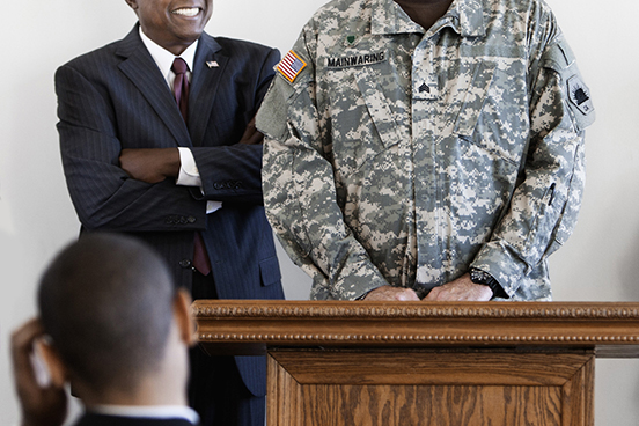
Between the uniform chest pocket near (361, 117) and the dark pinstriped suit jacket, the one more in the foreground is the uniform chest pocket.
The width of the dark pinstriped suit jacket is 2 feet.
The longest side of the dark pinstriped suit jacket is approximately 3 feet.
